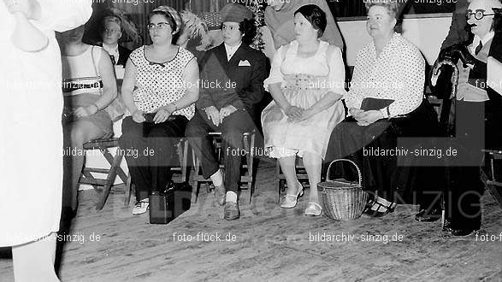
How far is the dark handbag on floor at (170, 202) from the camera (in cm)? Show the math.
Edges: (170, 181), (170, 222)
Actual span ~ 24.7 cm
Span in pixels = 222 - 181 = 41 px
Focal length ~ 580 px
Depth = focal length * actual span / span in pixels = 580 * 24.7 / 41 = 349.4 cm
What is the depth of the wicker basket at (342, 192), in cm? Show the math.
Edges: (344, 158), (344, 221)
Actual span ~ 37.8 cm
Span in pixels = 221 - 158 = 63 px
Depth = focal length * actual span / span in pixels = 580 * 37.8 / 63 = 348.0 cm
